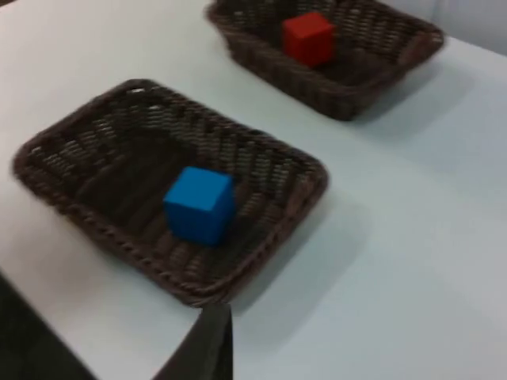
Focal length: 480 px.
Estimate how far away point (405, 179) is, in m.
0.539
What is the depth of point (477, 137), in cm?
58.1
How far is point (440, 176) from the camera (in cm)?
53.9
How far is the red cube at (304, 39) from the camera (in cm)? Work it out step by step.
Real size ≈ 6.5 cm
Opposite edges: (283, 39), (333, 39)
Size in pixels = 333 - 283 = 50 px
Distance from the camera = focal length · real size / size in pixels = 480 · 6.5 / 50 = 62.4 cm
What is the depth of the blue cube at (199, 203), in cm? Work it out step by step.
Real size ≈ 7.0 cm
Opposite edges: (191, 240), (207, 170)
Size in pixels = √((207 - 191)² + (240 - 170)²) = 72 px
Distance from the camera = focal length · real size / size in pixels = 480 · 7.0 / 72 = 46.7 cm
